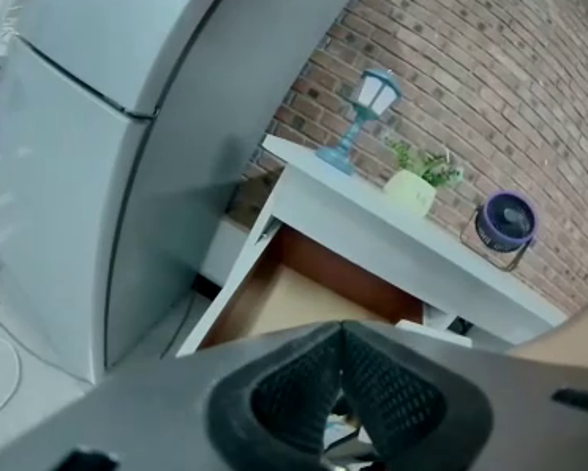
**Let me know the depth of the spot at pixel 218,24. Use m.**
0.262

**What's the z-distance of the spot at pixel 541,244 from the camera, in m?**
0.715

**Tell me the distance from the camera to the spot at pixel 367,18. Use m.**
0.600

**distance from camera to the spot at pixel 362,361, in m?**
0.088

**In this picture, how far from the camera is the spot at pixel 168,332, in m?**
0.775

**Say the depth of the spot at pixel 135,335. Use m.**
0.627

**What distance separates the spot at pixel 435,2 from the camera, in m?**
0.521

